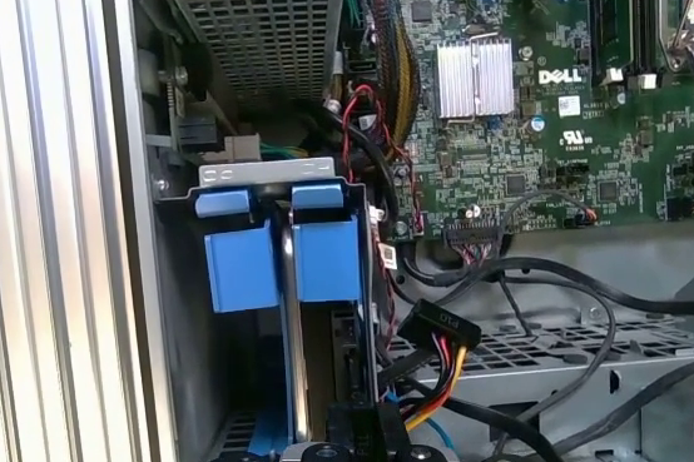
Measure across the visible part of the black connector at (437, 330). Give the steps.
True span: about 2.4 cm
Edges: (407, 316), (472, 348)
Span in the image = sqrt((472 - 407)^2 + (348 - 316)^2) = 72 px
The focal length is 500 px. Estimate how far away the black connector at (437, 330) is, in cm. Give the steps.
Distance = focal length * true span / span in the image = 500 * 2.4 / 72 = 16.7 cm
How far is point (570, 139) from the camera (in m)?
0.299
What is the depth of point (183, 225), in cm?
17.6
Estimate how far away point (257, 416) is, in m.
0.259
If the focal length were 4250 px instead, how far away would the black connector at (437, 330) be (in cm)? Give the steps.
Distance = focal length * true span / span in the image = 4250 * 2.4 / 72 = 141.7 cm
